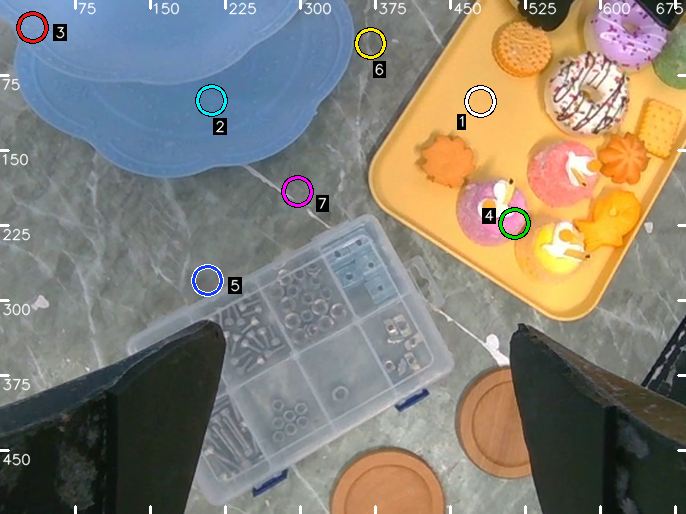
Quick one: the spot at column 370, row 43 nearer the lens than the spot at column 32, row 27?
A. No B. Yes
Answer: A
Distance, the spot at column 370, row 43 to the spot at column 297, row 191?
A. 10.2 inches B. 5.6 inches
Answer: B
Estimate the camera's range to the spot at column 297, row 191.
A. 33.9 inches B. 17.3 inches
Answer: B
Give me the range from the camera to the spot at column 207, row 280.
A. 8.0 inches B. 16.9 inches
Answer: B
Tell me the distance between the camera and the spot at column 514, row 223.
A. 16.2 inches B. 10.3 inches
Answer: A
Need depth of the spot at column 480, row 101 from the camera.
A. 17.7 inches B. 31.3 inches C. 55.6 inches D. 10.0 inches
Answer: A
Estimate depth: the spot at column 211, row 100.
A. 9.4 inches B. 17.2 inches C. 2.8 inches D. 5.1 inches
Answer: B
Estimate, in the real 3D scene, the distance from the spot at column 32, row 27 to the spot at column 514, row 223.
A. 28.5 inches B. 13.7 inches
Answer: B
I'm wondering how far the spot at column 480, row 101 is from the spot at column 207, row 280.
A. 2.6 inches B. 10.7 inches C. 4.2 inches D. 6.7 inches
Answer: B
